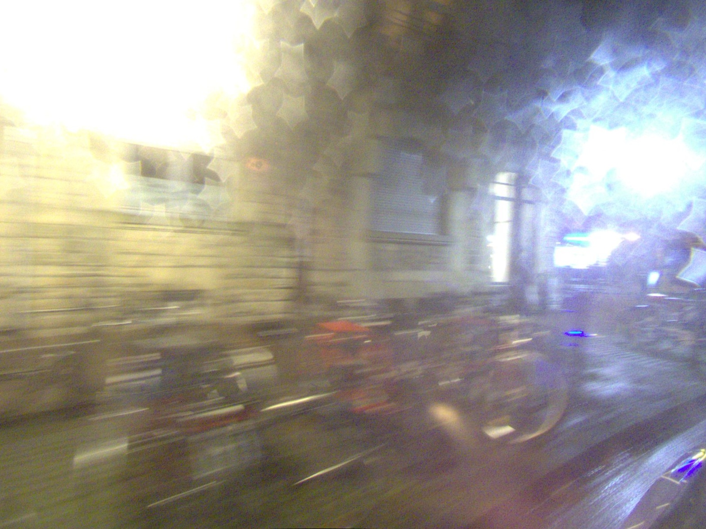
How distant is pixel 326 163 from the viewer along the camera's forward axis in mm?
8344

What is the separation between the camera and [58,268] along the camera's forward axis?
5.51 metres

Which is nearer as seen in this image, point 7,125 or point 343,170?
point 7,125

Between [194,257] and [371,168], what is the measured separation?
12.2 feet

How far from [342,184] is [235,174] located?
2186 millimetres

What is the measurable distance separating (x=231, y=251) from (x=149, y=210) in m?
1.39

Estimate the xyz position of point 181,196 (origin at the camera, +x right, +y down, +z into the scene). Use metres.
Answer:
(-2.77, -1.05, 6.87)

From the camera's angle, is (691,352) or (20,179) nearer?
(20,179)

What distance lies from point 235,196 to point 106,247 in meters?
2.23

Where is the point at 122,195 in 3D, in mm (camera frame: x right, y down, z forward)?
(-3414, -993, 6273)

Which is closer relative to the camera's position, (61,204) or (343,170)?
(61,204)

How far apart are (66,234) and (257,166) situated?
310 centimetres

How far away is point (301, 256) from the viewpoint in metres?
8.15

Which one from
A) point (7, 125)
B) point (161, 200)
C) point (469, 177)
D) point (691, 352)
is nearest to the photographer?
point (7, 125)

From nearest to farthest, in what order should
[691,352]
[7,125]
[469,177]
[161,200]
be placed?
[7,125]
[161,200]
[691,352]
[469,177]

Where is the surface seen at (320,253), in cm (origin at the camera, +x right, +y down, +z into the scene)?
(-63, -20, 836)

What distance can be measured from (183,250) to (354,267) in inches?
134

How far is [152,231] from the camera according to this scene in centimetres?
627

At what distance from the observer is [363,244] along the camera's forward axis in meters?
8.90

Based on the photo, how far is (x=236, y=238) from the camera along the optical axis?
7.14 metres

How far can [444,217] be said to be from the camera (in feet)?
33.6

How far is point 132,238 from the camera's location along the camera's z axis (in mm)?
6088

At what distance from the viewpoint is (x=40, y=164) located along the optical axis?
5357 mm
